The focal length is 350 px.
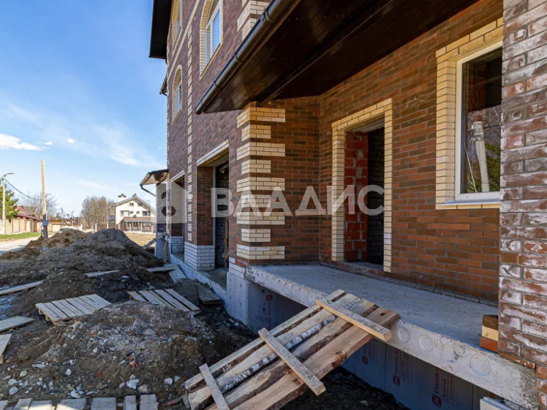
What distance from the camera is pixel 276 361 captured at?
2722 mm

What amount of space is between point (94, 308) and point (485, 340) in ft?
18.0

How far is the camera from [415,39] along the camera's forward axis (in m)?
3.65

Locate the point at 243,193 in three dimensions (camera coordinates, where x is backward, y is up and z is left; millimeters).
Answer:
(-5386, 178, 475)

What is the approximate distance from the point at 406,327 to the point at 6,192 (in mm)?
42772

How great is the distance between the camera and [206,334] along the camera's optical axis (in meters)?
4.24

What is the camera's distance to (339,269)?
15.7 feet

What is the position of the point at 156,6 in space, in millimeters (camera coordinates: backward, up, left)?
(-13498, 7687, 4528)

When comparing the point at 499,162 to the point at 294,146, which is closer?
the point at 499,162

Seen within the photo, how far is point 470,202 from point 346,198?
2033mm

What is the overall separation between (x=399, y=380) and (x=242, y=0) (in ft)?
18.0

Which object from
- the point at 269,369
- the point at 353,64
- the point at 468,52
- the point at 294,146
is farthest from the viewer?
the point at 294,146

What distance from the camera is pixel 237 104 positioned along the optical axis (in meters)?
5.21

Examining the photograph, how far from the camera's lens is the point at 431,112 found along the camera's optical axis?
3458 millimetres

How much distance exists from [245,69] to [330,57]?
0.95 m

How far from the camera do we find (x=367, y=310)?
2726 millimetres

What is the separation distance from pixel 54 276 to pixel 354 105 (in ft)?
23.0

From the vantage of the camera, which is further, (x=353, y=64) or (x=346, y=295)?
(x=353, y=64)

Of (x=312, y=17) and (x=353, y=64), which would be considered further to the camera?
(x=353, y=64)

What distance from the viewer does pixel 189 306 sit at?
18.9 ft

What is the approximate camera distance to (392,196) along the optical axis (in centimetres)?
389

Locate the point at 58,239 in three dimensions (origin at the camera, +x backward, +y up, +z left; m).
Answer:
(-15.16, -1.54, 9.62)

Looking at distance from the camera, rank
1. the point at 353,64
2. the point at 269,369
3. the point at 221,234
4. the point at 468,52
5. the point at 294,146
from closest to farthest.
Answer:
the point at 269,369
the point at 468,52
the point at 353,64
the point at 294,146
the point at 221,234
